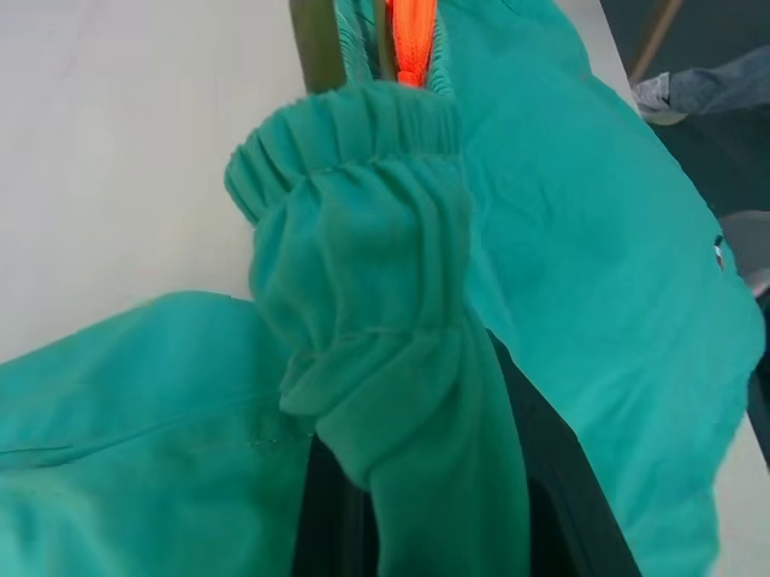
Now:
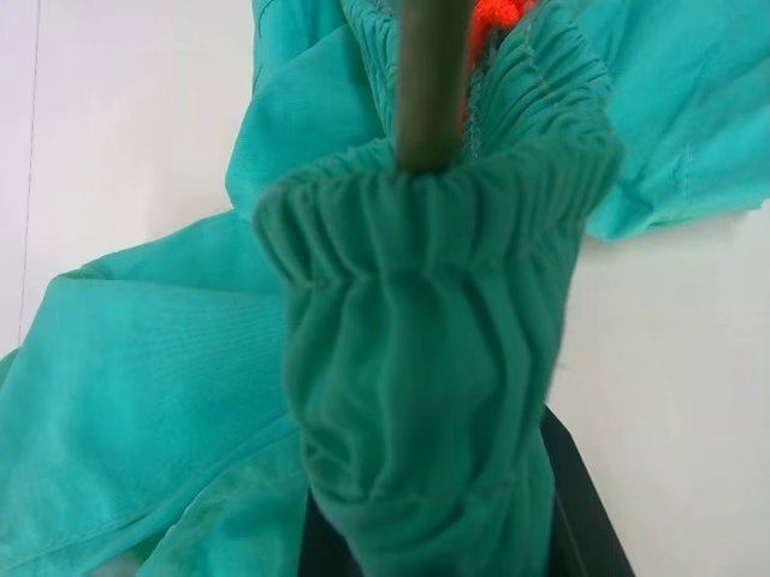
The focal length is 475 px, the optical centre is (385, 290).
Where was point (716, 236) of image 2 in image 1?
hidden
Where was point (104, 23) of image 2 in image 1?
[97, 137]
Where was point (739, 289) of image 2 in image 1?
hidden
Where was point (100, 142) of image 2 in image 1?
[57, 225]
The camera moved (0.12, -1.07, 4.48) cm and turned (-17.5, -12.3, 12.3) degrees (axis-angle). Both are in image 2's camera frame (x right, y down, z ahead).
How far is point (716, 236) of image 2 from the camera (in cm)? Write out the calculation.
Same point in image 1: hidden, so can't triangulate
Estimated depth ~ 13.2 cm
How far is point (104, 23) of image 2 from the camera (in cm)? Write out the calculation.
Same point in image 1: (97, 137)
Lens distortion: small
Corrected for the turn = (97, 137) rotated by (17.5, 12.3, -12.3) degrees = (154, 44)
Disparity in x = 154 - 104 = 50 px
Pixels from centre = 154 - 385 = -231 px
Depth = (focal length * move right - pixels from centre * move ahead) / disparity = (475 * 0.12 - (-231) * 4.48) / 50 = (57 - (-1034.88)) / 50 = 1091.88 / 50 = 21.8 cm
